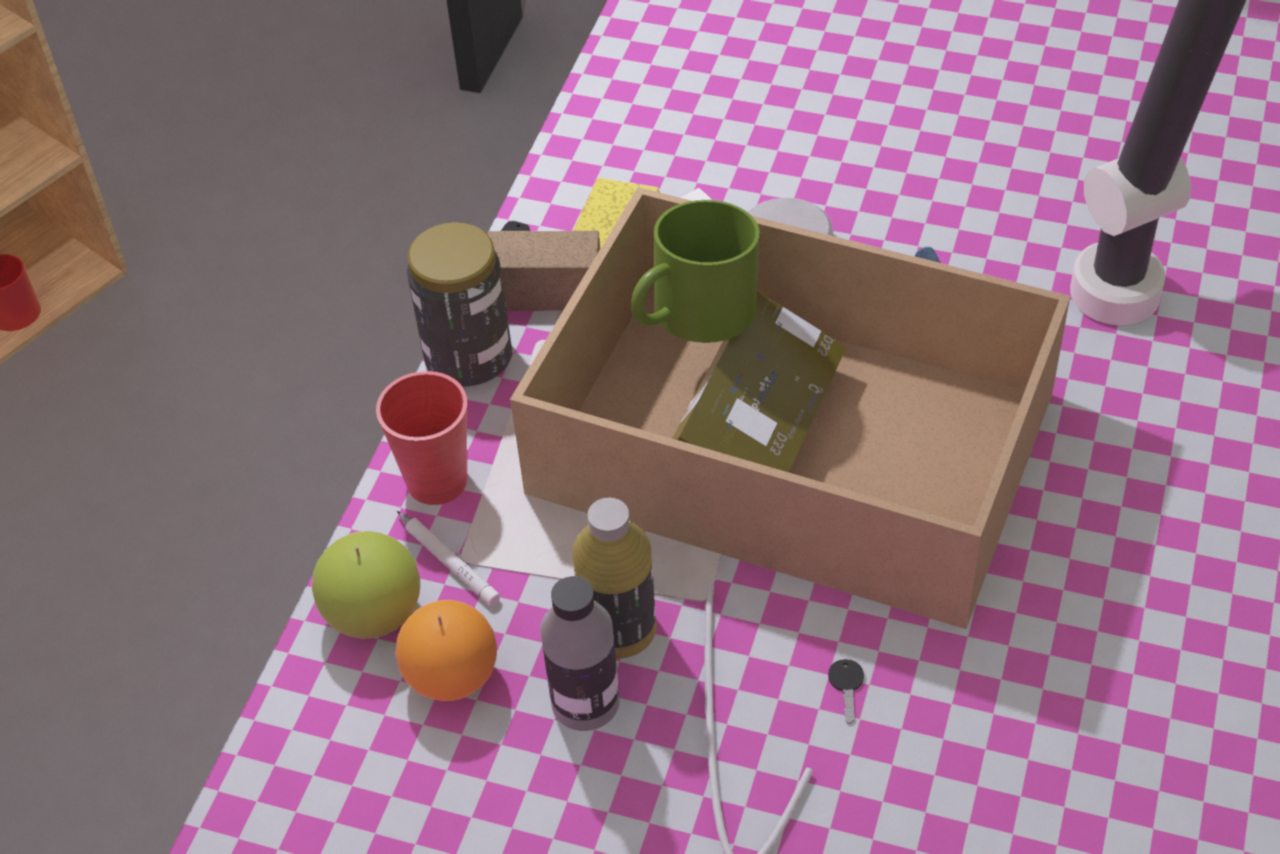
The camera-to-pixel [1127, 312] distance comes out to 1.66 metres.
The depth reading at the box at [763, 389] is 1.57 metres.
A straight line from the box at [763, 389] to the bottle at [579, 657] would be 0.32 metres long.
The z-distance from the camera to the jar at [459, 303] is 1.57 metres.
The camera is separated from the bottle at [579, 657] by 1.35 metres.
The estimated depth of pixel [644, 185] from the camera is 1.77 metres.
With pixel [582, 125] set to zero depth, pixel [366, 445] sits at 0.91 metres.
